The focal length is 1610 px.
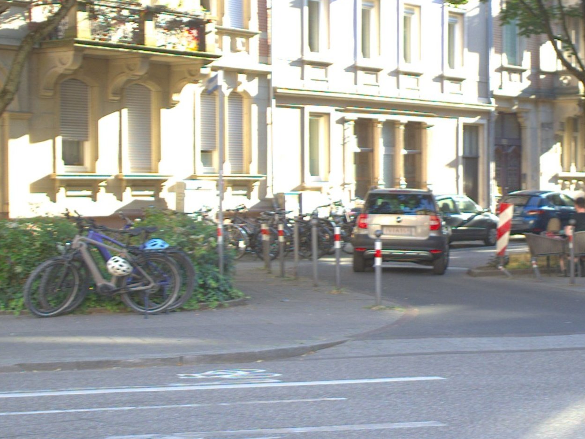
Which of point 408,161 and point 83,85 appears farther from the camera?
point 408,161

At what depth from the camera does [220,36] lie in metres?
37.6

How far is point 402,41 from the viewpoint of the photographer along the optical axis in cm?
4639

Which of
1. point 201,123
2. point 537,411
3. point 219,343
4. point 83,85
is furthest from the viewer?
point 201,123

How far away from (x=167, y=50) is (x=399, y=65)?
38.8ft

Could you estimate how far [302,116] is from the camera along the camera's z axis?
139ft

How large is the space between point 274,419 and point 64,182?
80.4 feet

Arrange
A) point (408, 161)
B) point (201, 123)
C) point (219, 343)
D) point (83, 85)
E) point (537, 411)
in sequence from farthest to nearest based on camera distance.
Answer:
point (408, 161) → point (201, 123) → point (83, 85) → point (219, 343) → point (537, 411)

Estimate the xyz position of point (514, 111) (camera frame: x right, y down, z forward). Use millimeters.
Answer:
(7290, -3501, 52749)

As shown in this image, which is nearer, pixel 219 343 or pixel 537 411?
pixel 537 411

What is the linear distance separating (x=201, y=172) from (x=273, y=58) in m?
4.19

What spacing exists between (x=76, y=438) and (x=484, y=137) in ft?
137

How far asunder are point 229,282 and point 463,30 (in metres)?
31.4

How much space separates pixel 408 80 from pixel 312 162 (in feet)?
18.3

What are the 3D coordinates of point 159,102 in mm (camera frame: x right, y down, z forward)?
(-3123, -2722, 37788)

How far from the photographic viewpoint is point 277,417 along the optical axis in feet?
36.4

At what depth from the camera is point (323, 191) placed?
139 ft

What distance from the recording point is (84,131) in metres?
35.8

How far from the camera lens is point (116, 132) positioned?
36300 mm

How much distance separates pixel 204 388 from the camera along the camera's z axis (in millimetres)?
13188

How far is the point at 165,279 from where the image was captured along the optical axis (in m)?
18.9

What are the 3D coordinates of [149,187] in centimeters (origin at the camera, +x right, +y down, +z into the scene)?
(-330, -74, 3725)
